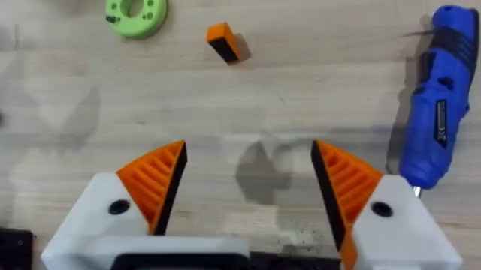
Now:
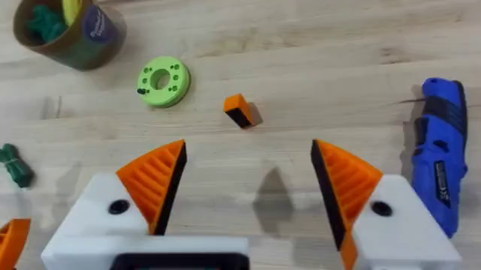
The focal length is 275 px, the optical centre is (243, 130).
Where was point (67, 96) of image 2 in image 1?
[24, 24]
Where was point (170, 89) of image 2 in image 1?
[144, 17]
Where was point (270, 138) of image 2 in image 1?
[260, 75]
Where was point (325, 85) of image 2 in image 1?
[323, 13]
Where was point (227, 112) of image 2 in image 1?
[211, 44]
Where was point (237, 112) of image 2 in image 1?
[221, 43]
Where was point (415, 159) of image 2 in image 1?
[415, 98]
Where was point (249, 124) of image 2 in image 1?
[237, 59]
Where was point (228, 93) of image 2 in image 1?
[212, 21]
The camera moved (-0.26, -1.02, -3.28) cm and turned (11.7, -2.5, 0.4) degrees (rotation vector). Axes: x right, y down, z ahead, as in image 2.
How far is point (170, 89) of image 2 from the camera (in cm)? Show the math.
Same point in image 1: (144, 17)
Lens distortion: small
Corrected for the turn = (144, 17) rotated by (-11.7, 2.5, -0.4) degrees = (162, 80)
Shift in y = 80 − 89 = -9 px, too small to triangulate
Depth ≈ 45.1 cm
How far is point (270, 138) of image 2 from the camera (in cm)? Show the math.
Same point in image 1: (260, 75)
Lens distortion: small
Corrected for the turn = (260, 75) rotated by (-11.7, 2.5, -0.4) degrees = (271, 132)
Shift in y = 132 − 138 = -6 px, too small to triangulate
Depth ≈ 40.7 cm
